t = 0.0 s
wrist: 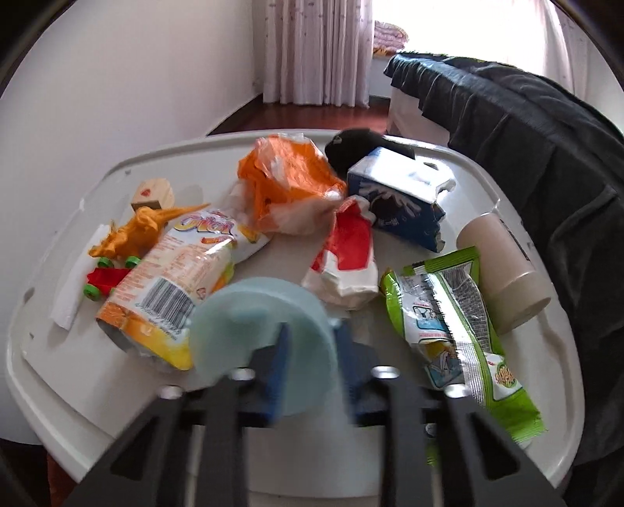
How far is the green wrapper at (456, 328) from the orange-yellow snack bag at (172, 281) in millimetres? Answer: Around 146 mm.
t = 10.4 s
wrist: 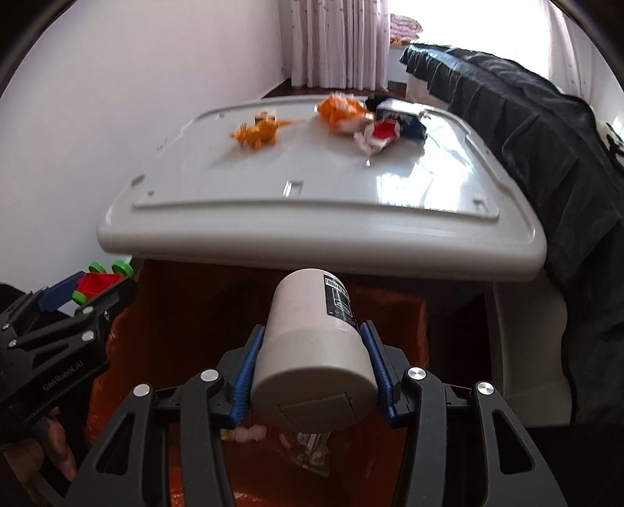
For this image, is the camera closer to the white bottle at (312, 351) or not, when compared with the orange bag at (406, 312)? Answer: Yes.
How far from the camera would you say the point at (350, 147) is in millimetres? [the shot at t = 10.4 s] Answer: Around 310 mm.
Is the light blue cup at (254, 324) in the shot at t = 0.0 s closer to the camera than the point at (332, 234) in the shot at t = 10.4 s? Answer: Yes.
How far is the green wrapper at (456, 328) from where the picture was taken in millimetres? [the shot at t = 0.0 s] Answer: Around 101 mm.
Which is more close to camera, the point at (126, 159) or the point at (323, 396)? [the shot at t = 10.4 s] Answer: The point at (323, 396).
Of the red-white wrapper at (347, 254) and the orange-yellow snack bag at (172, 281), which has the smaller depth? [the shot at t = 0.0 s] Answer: The orange-yellow snack bag.
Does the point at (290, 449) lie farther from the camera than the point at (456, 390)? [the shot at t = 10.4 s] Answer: Yes.
